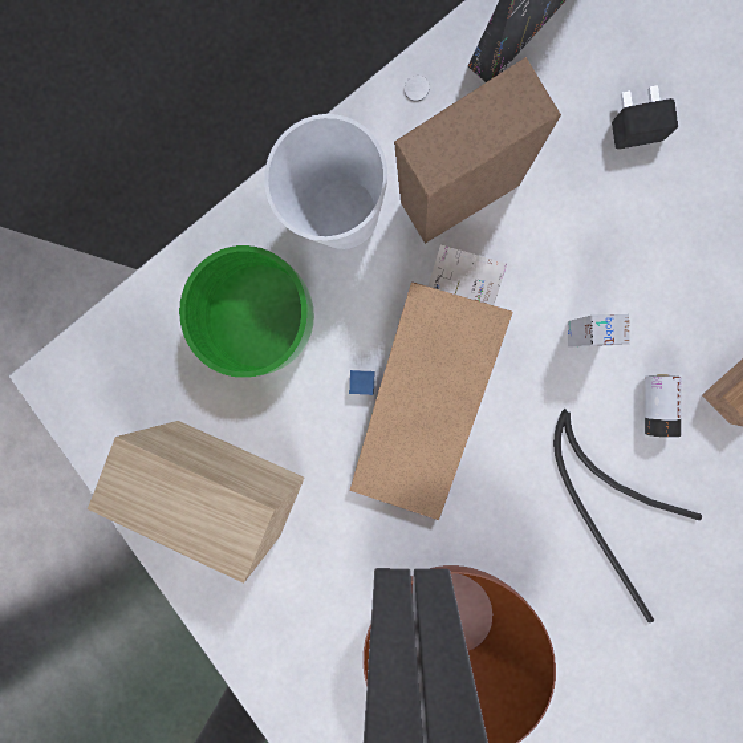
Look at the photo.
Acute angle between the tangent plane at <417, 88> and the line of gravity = 90 deg
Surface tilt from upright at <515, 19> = 0 deg
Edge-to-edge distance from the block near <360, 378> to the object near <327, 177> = 11cm
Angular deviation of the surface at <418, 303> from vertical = 79 deg
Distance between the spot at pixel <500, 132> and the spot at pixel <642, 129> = 17cm
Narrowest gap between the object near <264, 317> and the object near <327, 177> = 3cm
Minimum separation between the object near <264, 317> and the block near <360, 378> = 5cm
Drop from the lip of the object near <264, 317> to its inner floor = 4cm
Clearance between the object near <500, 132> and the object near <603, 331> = 12cm
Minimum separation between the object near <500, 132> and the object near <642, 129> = 8cm
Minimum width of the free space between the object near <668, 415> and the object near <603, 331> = 4cm
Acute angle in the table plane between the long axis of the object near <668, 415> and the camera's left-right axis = 89 deg
